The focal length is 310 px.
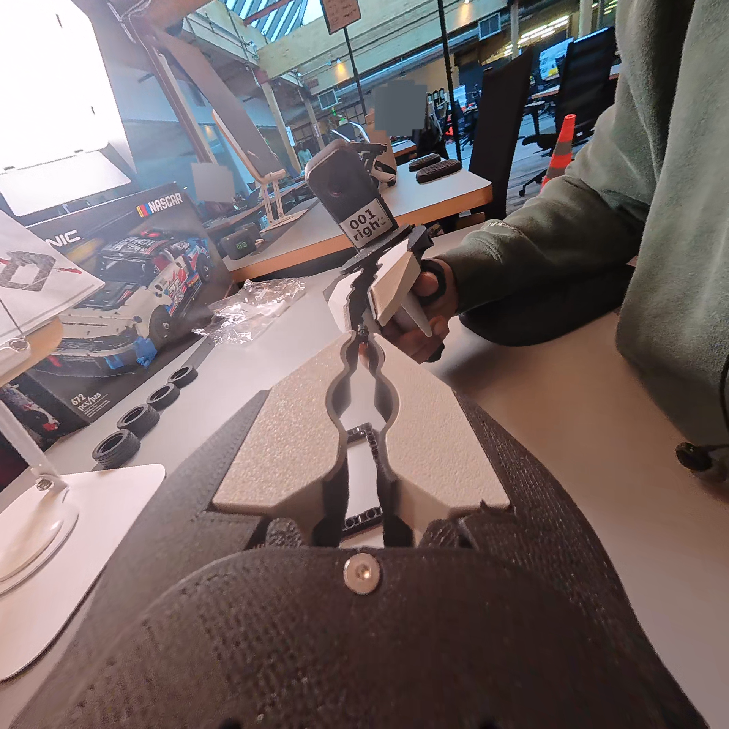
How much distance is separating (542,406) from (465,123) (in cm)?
626.8

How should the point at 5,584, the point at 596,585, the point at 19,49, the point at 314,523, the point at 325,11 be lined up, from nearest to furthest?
the point at 596,585 → the point at 314,523 → the point at 5,584 → the point at 19,49 → the point at 325,11

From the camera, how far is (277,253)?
0.739 m

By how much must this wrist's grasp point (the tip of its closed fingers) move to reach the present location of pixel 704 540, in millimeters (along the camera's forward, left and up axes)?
(0, -170, -103)

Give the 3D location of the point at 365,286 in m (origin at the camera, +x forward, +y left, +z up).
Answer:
(0.220, -0.001, 0.056)

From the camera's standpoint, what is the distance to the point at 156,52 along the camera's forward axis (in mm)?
3974

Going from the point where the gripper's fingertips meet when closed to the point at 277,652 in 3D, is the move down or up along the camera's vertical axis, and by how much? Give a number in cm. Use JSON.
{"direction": "down", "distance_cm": 5.4}

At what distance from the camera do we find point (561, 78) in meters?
2.444

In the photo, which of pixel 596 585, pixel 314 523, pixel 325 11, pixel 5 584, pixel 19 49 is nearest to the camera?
pixel 596 585

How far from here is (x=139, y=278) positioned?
1.734 feet

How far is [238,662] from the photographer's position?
0.135 ft

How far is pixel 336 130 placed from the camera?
3687 mm

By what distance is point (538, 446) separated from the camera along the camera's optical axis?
21.9 centimetres

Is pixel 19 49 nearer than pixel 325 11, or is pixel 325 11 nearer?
pixel 19 49

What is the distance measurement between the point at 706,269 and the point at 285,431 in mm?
241

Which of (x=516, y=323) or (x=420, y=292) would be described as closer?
(x=420, y=292)

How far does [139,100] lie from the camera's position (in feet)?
13.237

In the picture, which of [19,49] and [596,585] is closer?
[596,585]

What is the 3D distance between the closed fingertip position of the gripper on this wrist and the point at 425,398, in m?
0.067

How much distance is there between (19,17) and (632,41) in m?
0.611

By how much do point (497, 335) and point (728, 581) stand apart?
22.3 centimetres

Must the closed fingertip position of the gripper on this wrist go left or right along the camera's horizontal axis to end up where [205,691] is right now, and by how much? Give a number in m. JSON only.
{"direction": "left", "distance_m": 0.020}

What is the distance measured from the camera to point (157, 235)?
553mm

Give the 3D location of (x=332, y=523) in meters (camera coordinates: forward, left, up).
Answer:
(0.216, 0.023, -0.112)

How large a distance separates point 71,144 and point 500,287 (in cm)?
73.3

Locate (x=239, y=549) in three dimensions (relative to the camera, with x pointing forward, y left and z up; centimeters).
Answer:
(5.7, 2.3, -3.4)

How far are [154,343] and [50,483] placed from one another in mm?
272
